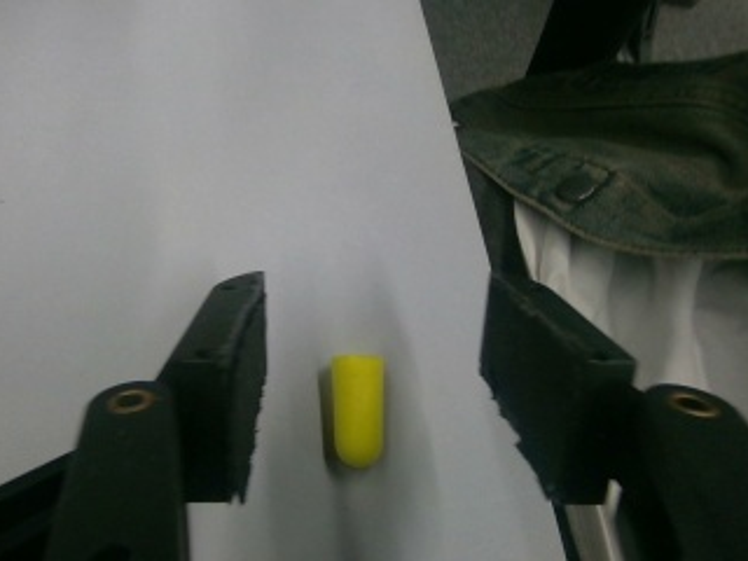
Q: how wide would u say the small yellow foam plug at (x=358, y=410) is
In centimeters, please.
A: 1.2 centimeters
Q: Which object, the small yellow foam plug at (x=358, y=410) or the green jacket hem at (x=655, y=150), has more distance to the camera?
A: the green jacket hem
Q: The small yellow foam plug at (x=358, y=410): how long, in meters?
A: 0.026 meters
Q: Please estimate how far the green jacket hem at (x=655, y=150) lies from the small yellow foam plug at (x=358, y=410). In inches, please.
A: 10.7 inches
